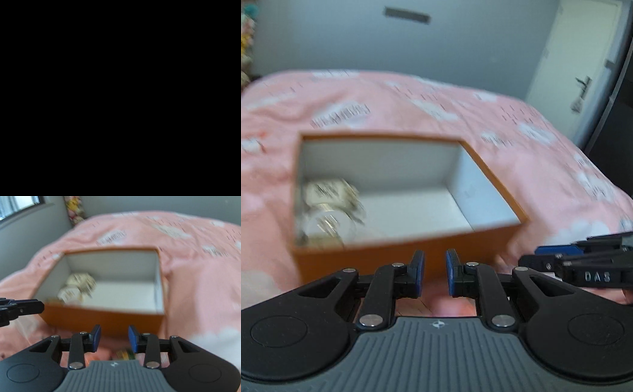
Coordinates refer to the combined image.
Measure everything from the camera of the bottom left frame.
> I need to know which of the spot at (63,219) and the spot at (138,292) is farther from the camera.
spot at (63,219)
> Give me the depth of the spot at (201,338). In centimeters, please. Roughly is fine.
19
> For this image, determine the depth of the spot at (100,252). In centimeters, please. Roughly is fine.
38
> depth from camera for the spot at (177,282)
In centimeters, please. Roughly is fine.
32
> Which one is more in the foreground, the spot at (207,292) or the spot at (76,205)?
spot at (207,292)
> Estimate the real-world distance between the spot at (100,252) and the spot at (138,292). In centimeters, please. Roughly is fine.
16
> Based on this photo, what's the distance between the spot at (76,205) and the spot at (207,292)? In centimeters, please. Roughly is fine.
229
